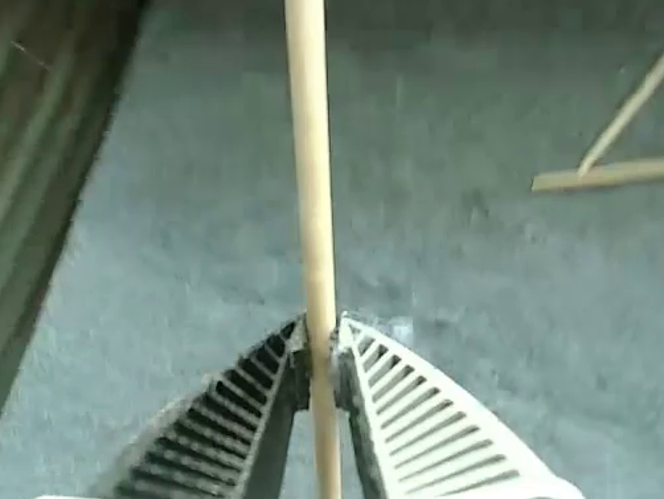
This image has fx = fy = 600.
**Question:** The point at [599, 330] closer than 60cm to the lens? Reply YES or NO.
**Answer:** YES

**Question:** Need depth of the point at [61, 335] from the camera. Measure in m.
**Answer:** 0.409m

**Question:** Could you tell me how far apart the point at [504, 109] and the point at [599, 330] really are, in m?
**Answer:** 0.147m

